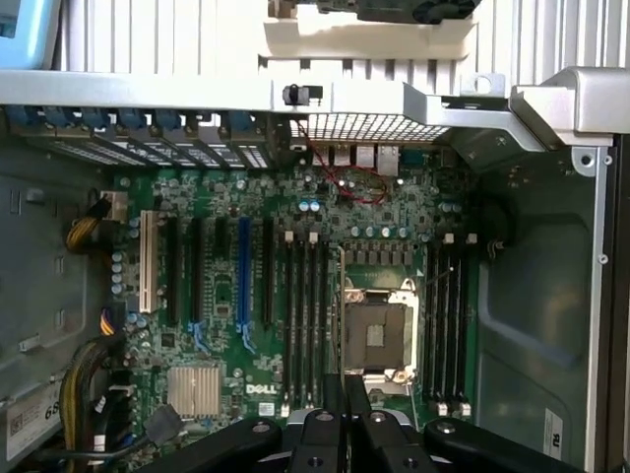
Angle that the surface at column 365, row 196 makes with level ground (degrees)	1°
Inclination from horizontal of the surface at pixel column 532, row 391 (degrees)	88°
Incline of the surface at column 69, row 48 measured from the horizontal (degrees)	0°
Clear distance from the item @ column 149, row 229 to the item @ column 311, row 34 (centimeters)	17.1 centimetres
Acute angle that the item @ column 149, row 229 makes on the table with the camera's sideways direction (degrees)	89°
